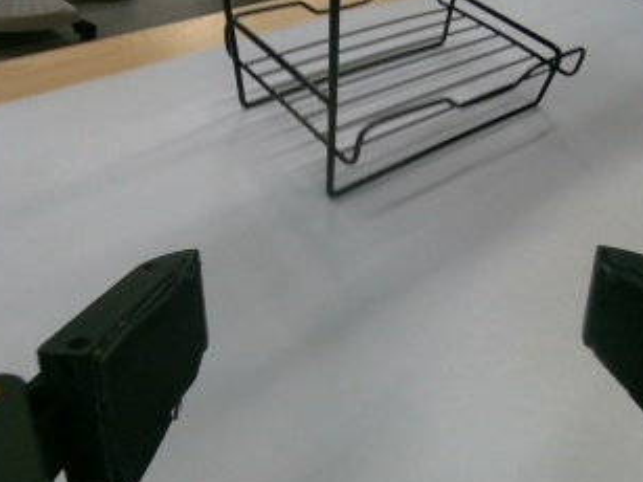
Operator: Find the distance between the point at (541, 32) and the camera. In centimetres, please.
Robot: 42.5 centimetres
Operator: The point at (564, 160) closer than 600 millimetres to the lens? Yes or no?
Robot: yes
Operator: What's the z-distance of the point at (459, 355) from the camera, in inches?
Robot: 8.0 inches
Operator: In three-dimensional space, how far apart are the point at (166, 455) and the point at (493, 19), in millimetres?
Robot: 459 millimetres
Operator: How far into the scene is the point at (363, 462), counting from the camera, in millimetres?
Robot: 175 millimetres
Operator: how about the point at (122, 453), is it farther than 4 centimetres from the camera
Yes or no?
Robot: yes
